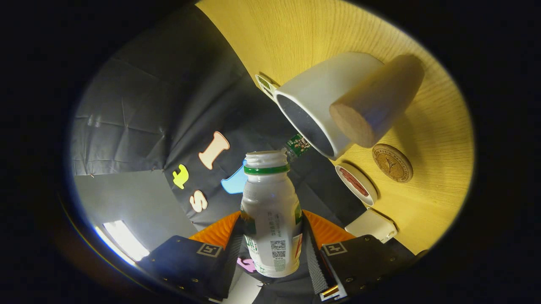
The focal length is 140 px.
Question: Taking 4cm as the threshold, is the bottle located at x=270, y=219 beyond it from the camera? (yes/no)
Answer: Yes.

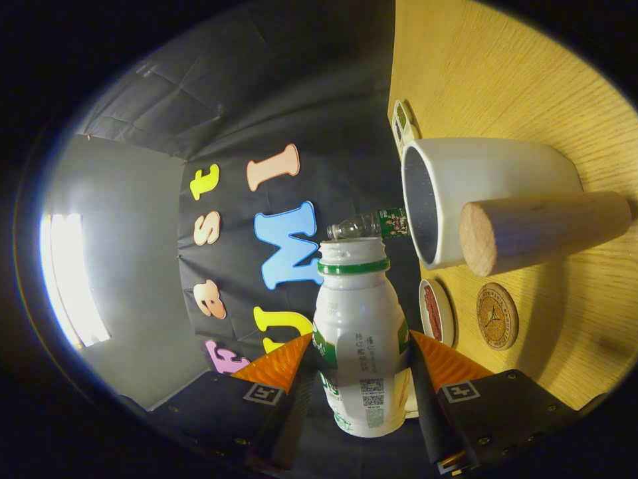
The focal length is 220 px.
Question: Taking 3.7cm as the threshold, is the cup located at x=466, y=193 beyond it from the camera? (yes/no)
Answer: Yes.

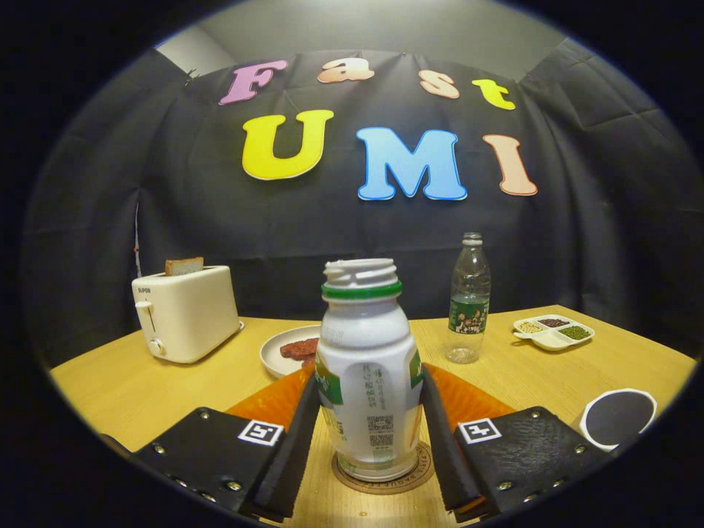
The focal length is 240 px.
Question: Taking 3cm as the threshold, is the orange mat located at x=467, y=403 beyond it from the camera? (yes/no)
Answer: Yes.

